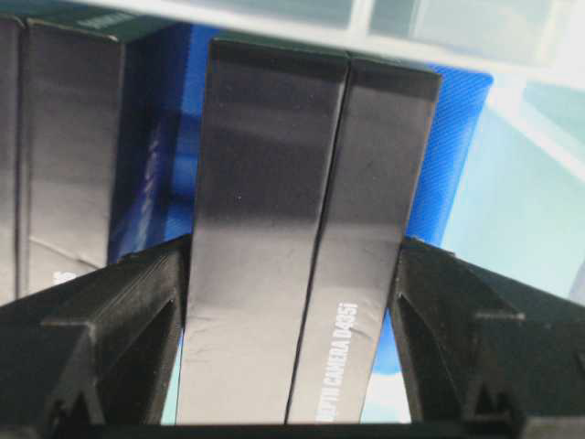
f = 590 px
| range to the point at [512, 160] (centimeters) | 19.8 |
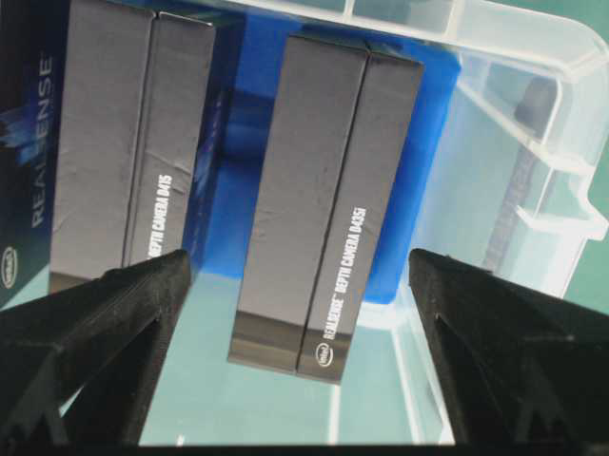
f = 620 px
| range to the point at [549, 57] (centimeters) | 18.0 |
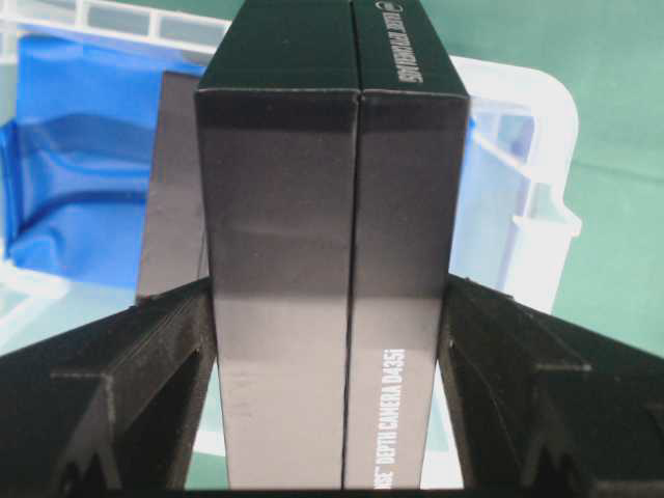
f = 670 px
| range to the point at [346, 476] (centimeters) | 17.0 |
